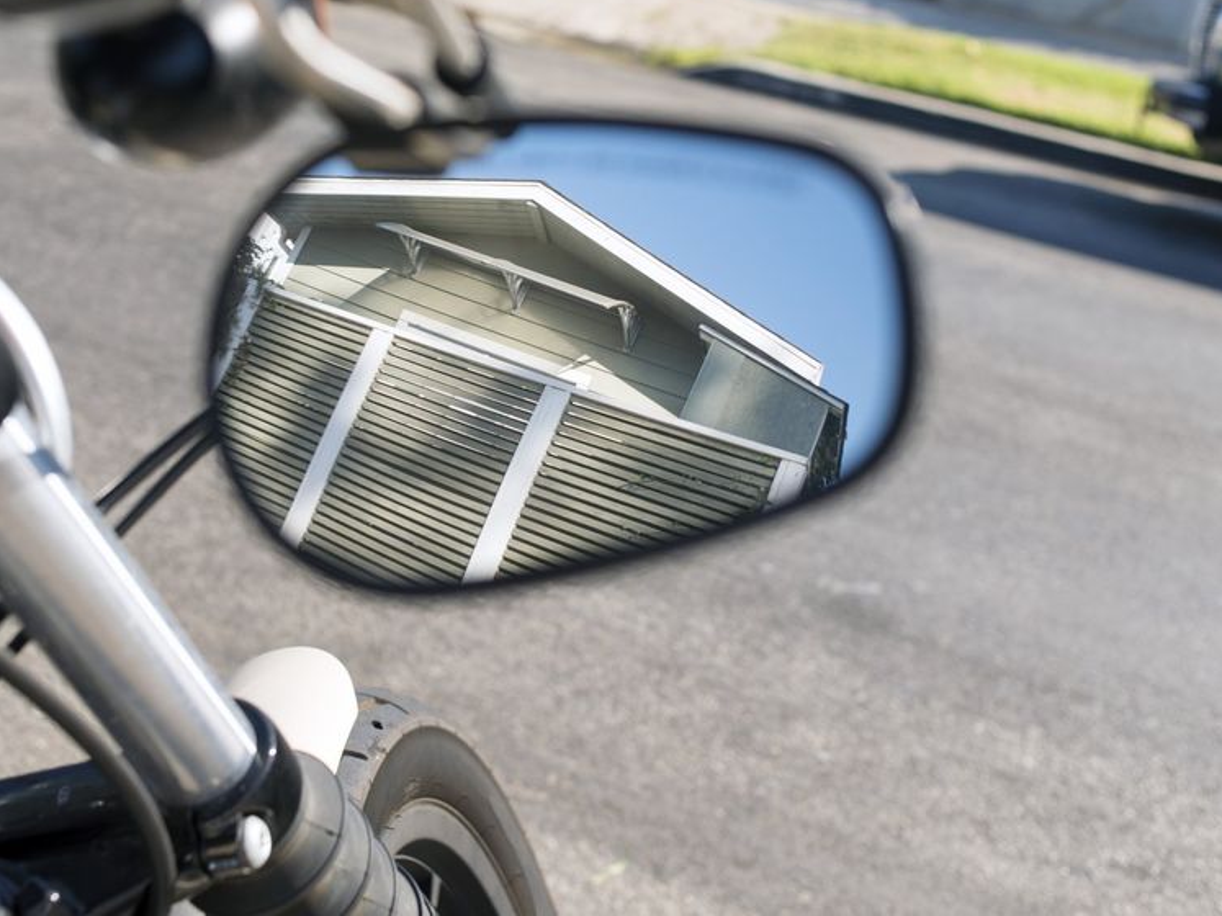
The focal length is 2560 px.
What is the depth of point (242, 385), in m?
0.534
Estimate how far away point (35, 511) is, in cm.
45.1
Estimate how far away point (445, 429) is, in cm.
51.7
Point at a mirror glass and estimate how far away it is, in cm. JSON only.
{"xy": [553, 349], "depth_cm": 48.9}
